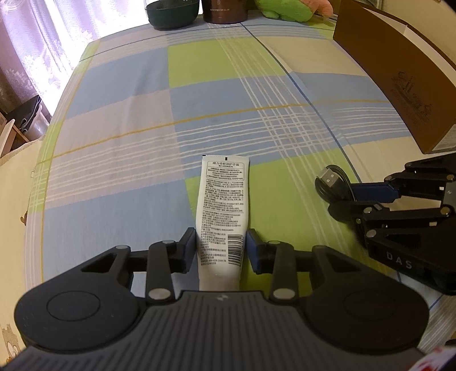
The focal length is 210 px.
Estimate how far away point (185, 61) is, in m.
0.308
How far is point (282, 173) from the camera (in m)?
0.203
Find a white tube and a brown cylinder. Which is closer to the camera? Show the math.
White tube: pixel (222, 209), depth ≈ 16.5 cm
Brown cylinder: pixel (221, 12), depth ≈ 37.0 cm
Comparison: 16.5 < 37.0
Closer: white tube
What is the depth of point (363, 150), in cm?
21.6
